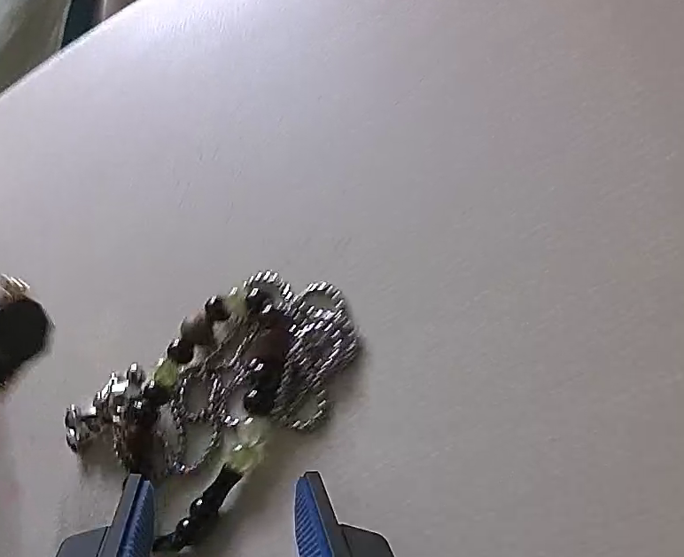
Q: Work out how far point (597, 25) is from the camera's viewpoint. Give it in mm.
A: 149 millimetres
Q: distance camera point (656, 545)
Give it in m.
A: 0.096 metres
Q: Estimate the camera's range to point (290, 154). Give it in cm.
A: 17.5 centimetres
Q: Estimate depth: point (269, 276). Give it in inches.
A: 6.3 inches
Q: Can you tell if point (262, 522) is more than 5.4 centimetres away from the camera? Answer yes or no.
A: yes
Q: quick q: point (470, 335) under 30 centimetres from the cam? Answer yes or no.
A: yes
